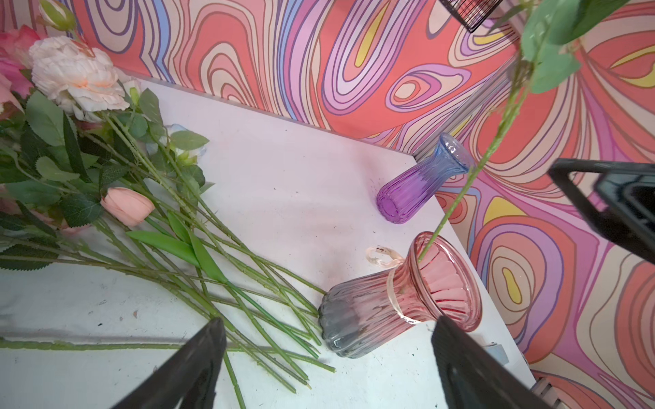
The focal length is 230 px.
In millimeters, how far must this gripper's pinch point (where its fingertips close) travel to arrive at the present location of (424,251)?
207

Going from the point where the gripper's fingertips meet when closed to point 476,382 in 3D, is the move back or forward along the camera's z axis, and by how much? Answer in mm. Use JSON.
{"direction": "back", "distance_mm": 30}

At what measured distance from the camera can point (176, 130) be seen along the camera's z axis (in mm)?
360

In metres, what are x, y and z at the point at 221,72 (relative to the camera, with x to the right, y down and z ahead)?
(-0.242, -0.270, 0.514)

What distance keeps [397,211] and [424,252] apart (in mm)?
318

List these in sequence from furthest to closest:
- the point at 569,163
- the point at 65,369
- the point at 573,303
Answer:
the point at 573,303
the point at 65,369
the point at 569,163

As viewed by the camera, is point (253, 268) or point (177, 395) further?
point (253, 268)

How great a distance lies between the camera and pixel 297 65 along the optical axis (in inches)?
21.75

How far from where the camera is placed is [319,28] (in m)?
0.51

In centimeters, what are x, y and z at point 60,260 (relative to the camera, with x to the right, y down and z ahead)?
(-28.9, 6.0, 24.5)

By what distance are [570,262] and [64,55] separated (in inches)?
38.97

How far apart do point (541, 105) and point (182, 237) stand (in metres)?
0.91

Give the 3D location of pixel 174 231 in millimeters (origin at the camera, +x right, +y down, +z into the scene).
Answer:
(-197, 37, 290)

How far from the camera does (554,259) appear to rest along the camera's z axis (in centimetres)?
59.8

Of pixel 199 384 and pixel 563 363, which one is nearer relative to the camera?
pixel 199 384

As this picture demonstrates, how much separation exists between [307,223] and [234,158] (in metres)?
0.19

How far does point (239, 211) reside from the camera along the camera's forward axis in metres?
0.40

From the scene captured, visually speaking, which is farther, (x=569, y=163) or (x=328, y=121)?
(x=328, y=121)

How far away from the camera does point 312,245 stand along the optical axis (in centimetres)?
44.1

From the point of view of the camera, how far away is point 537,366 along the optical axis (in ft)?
2.01

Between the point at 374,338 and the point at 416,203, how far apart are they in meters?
0.34

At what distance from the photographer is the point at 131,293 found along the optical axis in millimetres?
272

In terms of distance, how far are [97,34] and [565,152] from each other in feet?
3.47

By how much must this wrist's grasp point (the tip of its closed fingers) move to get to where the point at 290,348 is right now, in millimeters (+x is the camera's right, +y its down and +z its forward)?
(-56, 148, 236)

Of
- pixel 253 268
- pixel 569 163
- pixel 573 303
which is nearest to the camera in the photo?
pixel 569 163

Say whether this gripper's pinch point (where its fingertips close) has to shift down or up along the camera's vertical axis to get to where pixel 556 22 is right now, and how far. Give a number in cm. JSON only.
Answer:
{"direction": "up", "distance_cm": 17.7}

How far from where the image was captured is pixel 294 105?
0.63 meters
